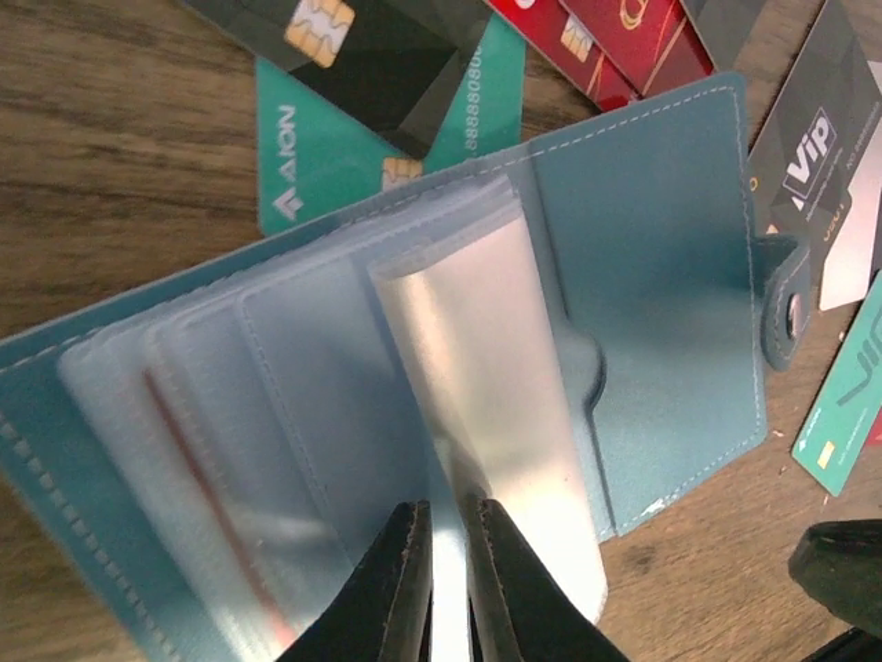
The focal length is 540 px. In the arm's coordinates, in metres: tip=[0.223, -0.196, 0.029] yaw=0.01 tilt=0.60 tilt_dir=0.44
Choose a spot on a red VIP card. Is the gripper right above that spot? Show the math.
Red VIP card: pixel (543, 21)
Spot straight below the gripper: (433, 518)
Gap right in the image ≈ 0.036 m
Gap up in the image ≈ 0.095 m
Image right, in the arm's axes = (cos(yaw), sin(yaw)) = (cos(0.01), sin(0.01)) = (1.000, 0.010)
Image up, in the arm's axes = (-sin(yaw), cos(yaw)) = (-0.010, 1.000)
Move = gap right × image right + gap up × image up = 0.036 × (1.000, 0.010) + 0.095 × (-0.010, 1.000) = (0.035, 0.095) m
Target = tip + move = (0.223, -0.196) + (0.035, 0.095) = (0.258, -0.101) m
Distance to move = √(0.035² + 0.095²) = 0.101 m
Lined up (within 0.02 m)? 0.101 ≥ 0.02, so no
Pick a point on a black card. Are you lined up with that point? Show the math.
Black card: pixel (387, 61)
Spot straight below the gripper: (433, 518)
Gap right in the image ≈ 0.001 m
Gap up in the image ≈ 0.082 m
Image right, in the arm's axes = (cos(yaw), sin(yaw)) = (cos(0.01), sin(0.01)) = (1.000, 0.010)
Image up, in the arm's axes = (-sin(yaw), cos(yaw)) = (-0.010, 1.000)
Move = gap right × image right + gap up × image up = 0.001 × (1.000, 0.010) + 0.082 × (-0.010, 1.000) = (0.000, 0.082) m
Target = tip + move = (0.223, -0.196) + (0.000, 0.082) = (0.223, -0.114) m
Distance to move = √(0.000² + 0.082²) = 0.082 m
Lined up (within 0.02 m)? 0.082 ≥ 0.02, so no
